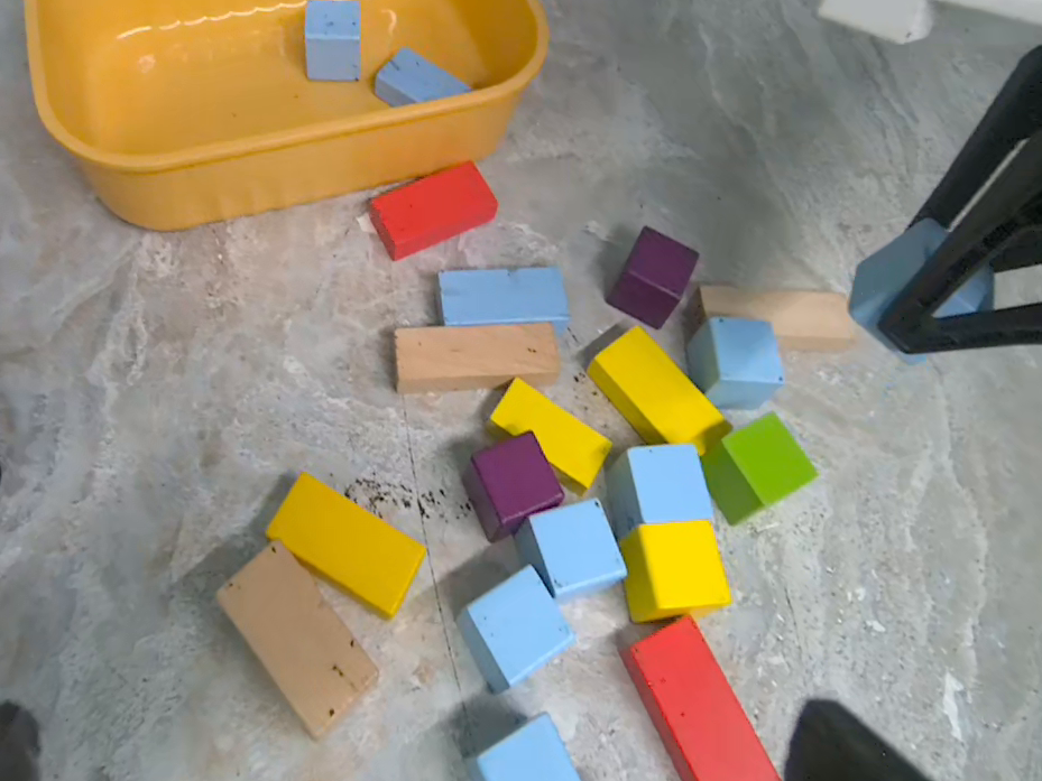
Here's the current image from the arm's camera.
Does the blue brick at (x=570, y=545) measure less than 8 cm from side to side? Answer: yes
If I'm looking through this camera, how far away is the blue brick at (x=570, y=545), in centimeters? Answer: around 29.0 cm
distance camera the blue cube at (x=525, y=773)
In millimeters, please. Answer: around 253 mm
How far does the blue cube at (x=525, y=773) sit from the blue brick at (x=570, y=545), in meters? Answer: around 0.074 m
